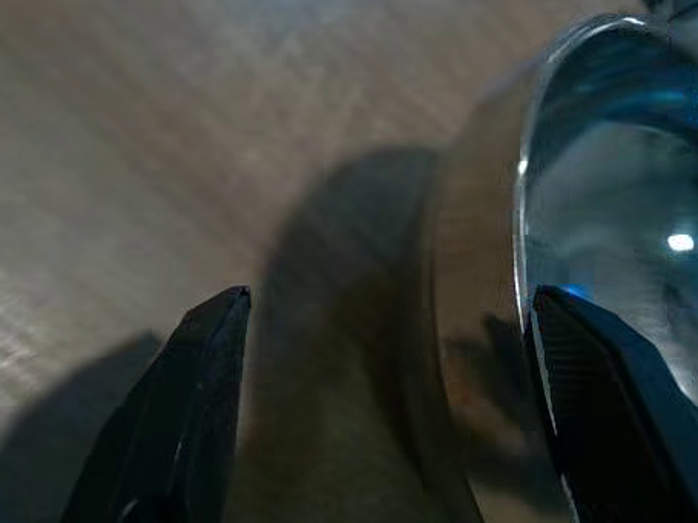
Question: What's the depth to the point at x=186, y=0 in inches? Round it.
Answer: 6 inches

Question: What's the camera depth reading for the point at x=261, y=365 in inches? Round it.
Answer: 6 inches

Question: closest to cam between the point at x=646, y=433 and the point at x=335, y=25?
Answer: the point at x=646, y=433

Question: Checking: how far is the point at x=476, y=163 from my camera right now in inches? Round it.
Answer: 5 inches

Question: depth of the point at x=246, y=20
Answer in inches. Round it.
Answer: 7 inches

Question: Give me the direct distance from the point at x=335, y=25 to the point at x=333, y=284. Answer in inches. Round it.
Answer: 4 inches

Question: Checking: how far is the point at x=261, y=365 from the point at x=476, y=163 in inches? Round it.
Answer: 3 inches

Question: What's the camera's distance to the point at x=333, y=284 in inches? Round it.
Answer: 7 inches

